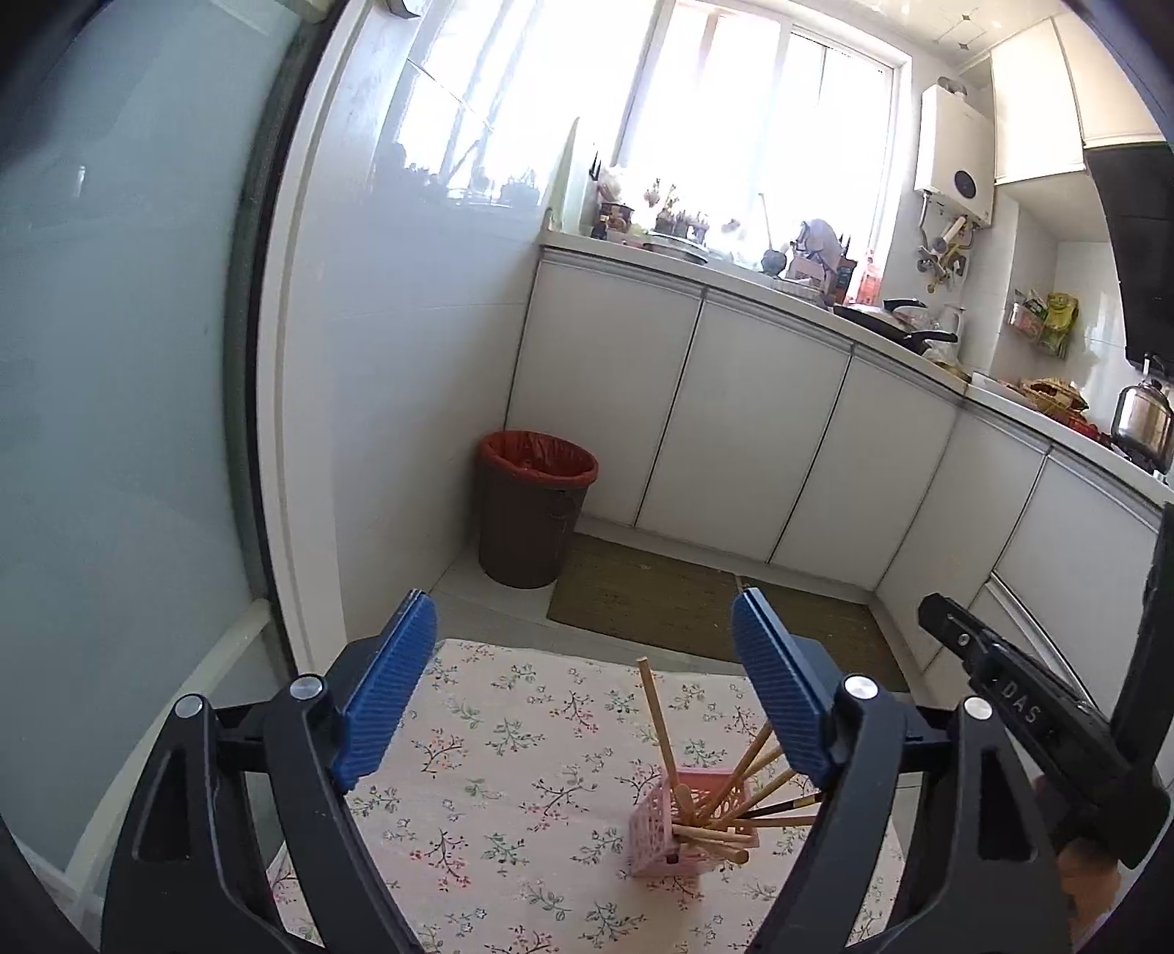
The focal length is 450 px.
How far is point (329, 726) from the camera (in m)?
0.065
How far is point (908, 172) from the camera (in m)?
1.100
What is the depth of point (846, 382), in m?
0.988
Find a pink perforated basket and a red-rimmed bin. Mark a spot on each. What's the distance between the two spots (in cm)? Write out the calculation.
Pink perforated basket: pixel (658, 856), depth ≈ 25.3 cm
Red-rimmed bin: pixel (536, 478), depth ≈ 88.6 cm
Offset across the image ≈ 32.7 cm
Depth offset = 88.6 - 25.3 = 63.3 cm
Distance = √(offset across the image² + depth offset²) = √(32.7² + 63.3²) = 71.2 cm
